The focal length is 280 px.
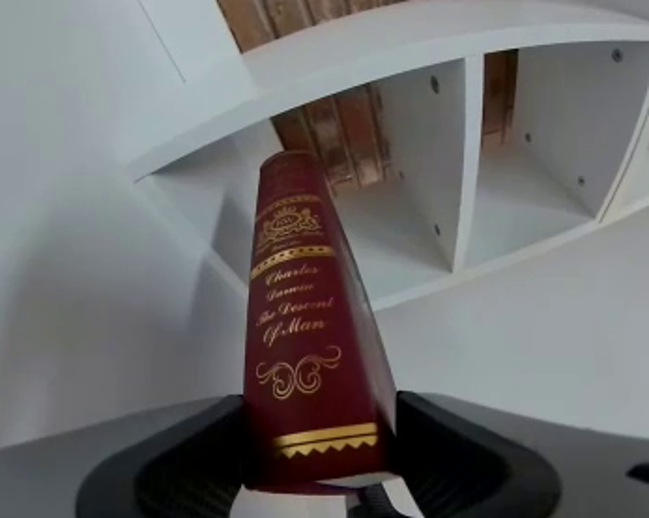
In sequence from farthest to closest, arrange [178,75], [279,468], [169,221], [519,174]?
[519,174] > [178,75] > [169,221] > [279,468]

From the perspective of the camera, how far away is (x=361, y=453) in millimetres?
68

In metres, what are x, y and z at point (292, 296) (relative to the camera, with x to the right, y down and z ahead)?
(-0.011, 0.013, 0.100)

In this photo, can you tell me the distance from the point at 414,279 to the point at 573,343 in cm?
48.2

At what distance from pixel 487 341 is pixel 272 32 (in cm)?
69.1

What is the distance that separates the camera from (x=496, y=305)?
1.954 ft

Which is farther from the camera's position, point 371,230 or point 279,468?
point 371,230

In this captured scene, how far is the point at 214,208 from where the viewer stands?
0.25 metres

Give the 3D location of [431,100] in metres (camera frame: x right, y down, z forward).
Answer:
(0.094, -0.140, 0.222)

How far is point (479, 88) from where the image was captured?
16.2 cm

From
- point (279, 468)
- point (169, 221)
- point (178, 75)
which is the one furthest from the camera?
point (178, 75)

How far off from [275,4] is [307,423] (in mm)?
440

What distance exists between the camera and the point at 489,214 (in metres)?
0.37

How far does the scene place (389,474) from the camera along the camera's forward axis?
0.234ft

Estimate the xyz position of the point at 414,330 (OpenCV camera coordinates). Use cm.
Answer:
(20.8, 16.5, 63.0)

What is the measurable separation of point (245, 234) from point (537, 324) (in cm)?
63.4

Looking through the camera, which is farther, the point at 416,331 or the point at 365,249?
the point at 416,331

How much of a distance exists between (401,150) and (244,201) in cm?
22.8

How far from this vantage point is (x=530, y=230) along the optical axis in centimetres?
33.5

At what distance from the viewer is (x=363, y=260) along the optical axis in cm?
39.0

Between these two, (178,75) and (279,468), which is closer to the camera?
(279,468)

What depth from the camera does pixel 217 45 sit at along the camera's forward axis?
26.0 cm

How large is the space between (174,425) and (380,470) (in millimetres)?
55
